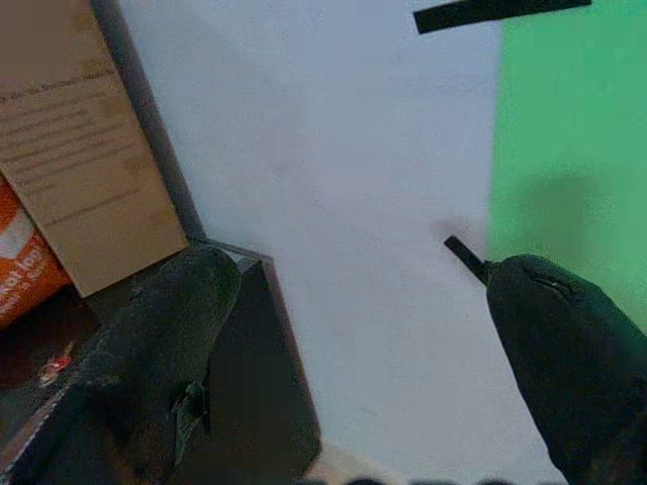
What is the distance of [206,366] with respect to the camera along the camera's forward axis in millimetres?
86

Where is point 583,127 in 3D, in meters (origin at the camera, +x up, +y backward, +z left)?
(0.089, -0.319, -0.200)

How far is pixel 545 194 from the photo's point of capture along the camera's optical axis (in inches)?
14.18

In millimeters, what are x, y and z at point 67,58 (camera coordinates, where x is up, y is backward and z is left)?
(222, -493, 313)

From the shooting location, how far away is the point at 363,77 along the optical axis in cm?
39.7

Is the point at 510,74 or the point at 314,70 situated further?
the point at 314,70

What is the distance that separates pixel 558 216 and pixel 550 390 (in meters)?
0.335

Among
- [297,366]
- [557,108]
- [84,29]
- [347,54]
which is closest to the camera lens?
[557,108]

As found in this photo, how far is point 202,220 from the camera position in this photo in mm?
679

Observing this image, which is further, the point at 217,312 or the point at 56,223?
the point at 56,223

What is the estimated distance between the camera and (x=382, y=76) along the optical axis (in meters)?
0.387

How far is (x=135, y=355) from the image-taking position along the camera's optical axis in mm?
61

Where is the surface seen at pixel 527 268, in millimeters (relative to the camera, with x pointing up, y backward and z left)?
(-6, -88, -43)

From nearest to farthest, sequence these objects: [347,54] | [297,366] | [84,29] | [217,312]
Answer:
[217,312]
[347,54]
[84,29]
[297,366]

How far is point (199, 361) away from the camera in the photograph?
0.258 ft

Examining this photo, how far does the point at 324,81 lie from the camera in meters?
0.423

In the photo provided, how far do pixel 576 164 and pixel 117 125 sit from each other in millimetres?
536

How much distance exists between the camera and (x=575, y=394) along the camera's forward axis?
70mm

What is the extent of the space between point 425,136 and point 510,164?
81 mm

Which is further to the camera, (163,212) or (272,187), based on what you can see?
(163,212)

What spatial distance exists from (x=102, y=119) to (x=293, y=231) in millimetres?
289

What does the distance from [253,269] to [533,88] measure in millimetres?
424
